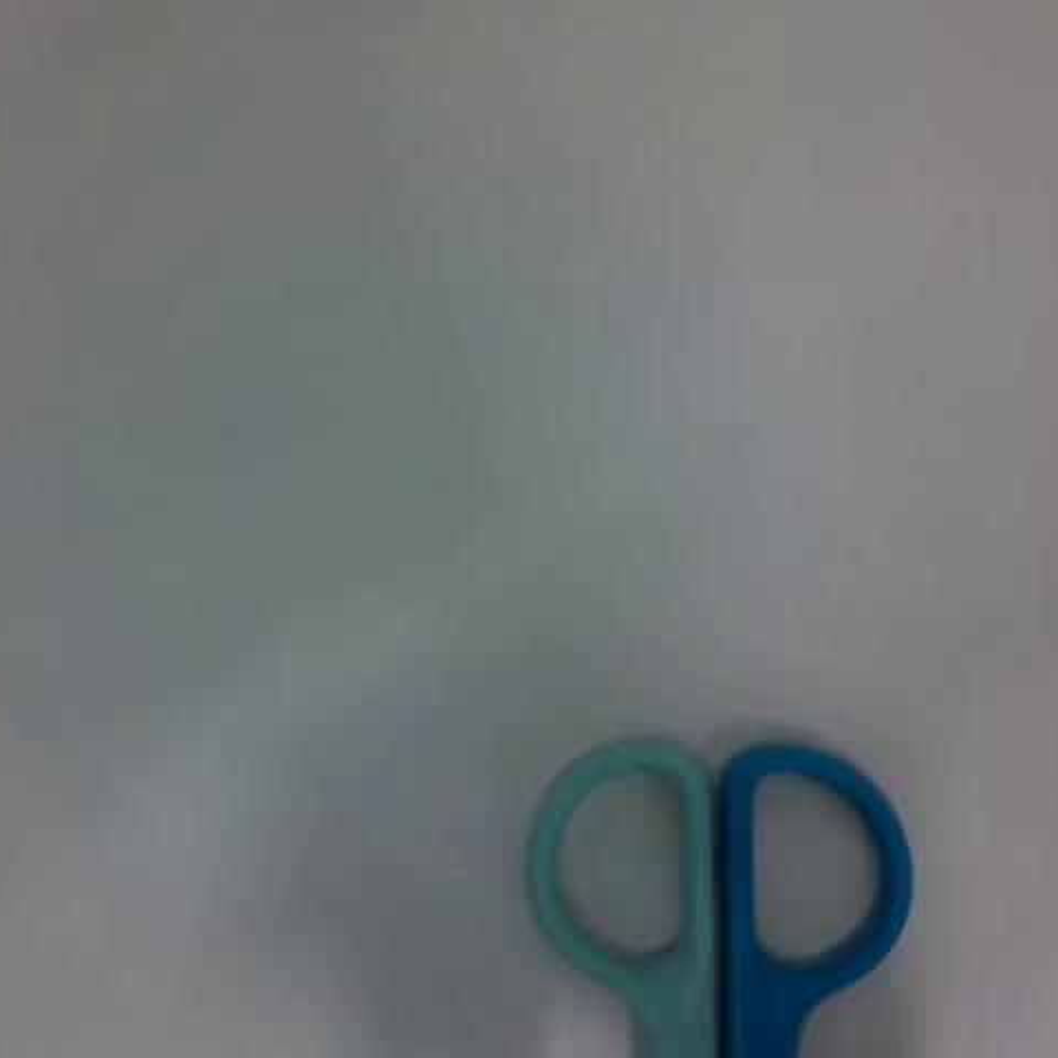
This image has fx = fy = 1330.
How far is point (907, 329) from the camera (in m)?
0.20
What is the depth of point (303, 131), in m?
0.21
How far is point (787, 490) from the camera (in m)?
0.20
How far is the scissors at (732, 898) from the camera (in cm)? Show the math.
True size ~ 5.2 cm
Edges: (530, 898), (911, 898)
Size in the image = 911 - 530 = 381 px
Distance = focal length * true size / size in the image = 1330 * 5.2 / 381 = 18.2 cm
